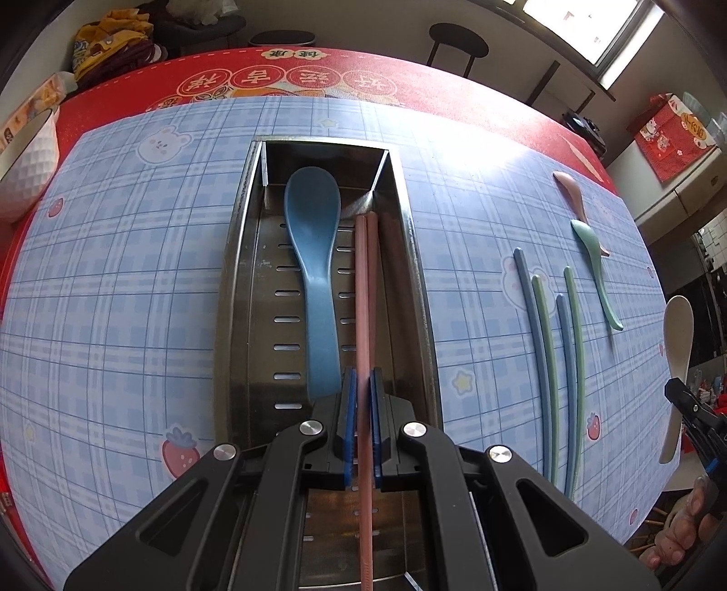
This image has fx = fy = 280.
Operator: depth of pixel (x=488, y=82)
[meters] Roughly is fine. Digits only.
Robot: 0.89
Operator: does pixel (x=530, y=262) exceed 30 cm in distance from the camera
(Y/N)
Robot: N
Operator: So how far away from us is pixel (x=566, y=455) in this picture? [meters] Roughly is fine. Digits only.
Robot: 0.16
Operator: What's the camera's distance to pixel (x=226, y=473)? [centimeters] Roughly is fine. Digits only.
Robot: 6
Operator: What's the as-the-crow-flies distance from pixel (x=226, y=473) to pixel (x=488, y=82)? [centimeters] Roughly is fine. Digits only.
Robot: 149
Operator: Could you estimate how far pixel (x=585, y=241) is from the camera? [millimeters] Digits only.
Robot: 240
